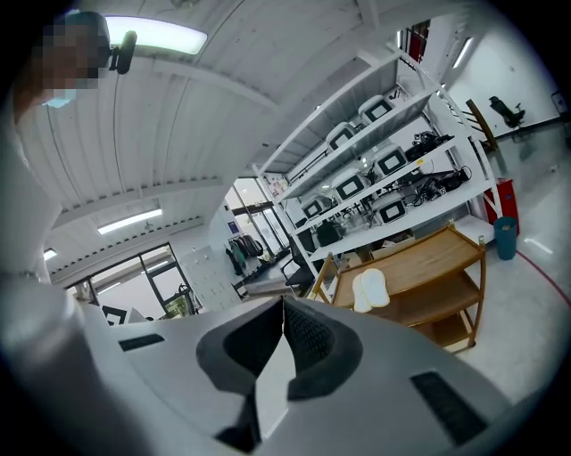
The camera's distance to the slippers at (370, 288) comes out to 0.5m.
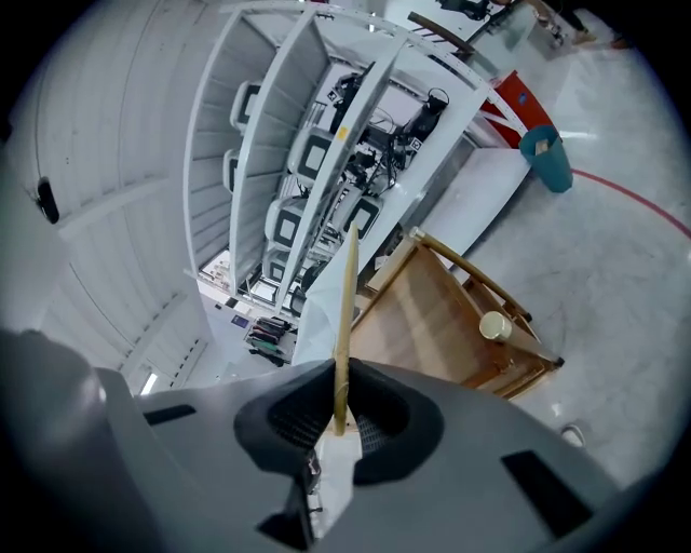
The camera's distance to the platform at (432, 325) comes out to 0.2m.
